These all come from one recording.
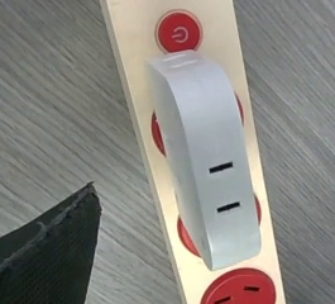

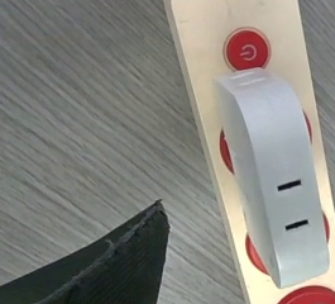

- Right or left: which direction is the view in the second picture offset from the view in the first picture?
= left
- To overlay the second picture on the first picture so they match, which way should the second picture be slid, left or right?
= left
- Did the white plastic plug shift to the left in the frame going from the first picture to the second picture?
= no
